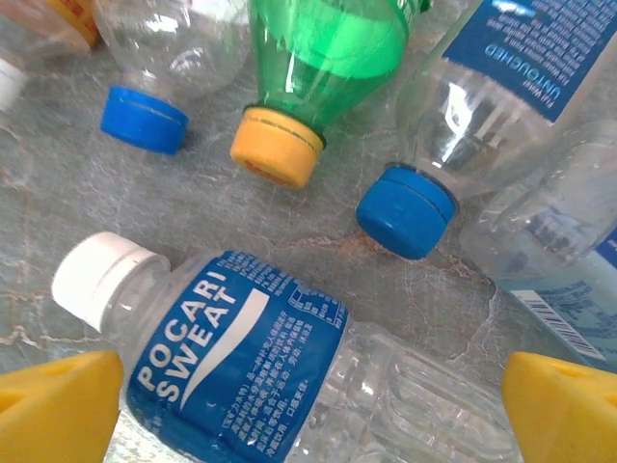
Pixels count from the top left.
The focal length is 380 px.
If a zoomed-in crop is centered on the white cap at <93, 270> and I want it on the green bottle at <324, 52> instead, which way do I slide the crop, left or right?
right

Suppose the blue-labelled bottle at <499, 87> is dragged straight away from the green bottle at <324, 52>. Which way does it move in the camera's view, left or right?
right

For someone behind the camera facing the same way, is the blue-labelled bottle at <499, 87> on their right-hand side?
yes

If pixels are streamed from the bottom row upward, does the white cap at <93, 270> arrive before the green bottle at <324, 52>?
yes

